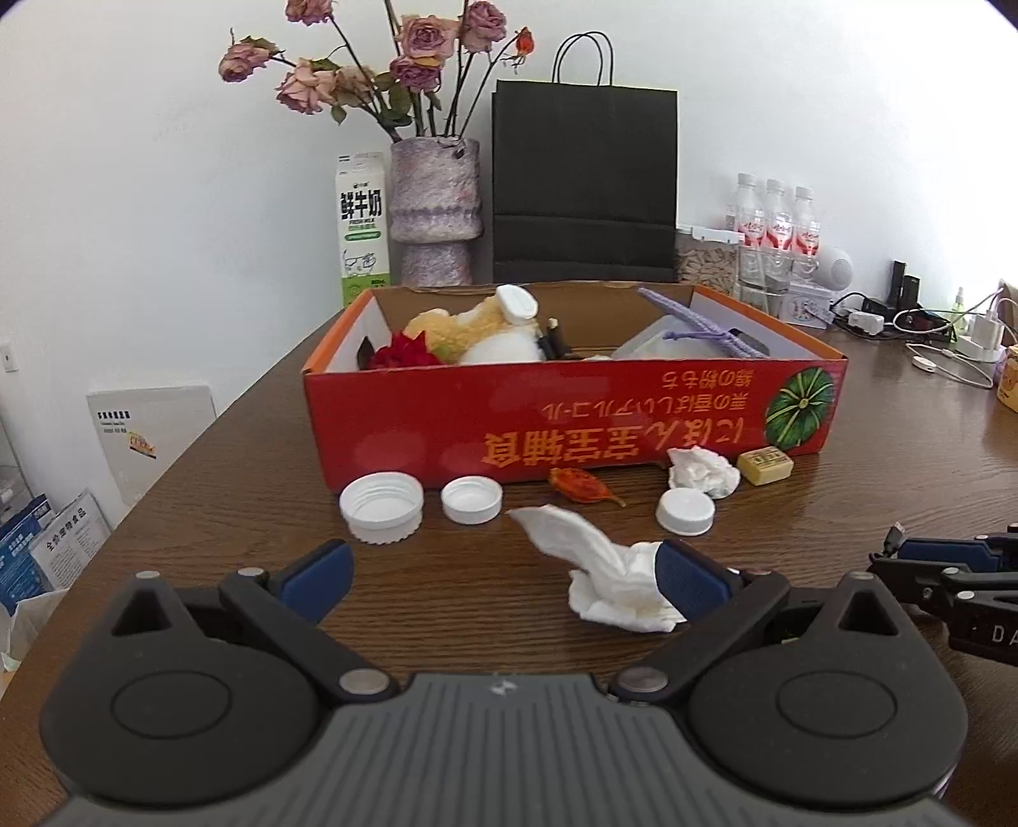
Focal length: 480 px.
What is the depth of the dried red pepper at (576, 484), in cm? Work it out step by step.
True size ≈ 3.6 cm
Endpoints: (548, 478), (615, 494)
Apparent size = √((615 - 548)² + (494 - 478)²) = 69 px
Depth = focal length × true size / apparent size = 480 × 3.6 / 69 = 25.0 cm
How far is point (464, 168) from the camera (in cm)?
56.8
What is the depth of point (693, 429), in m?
0.254
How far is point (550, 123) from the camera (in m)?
0.545
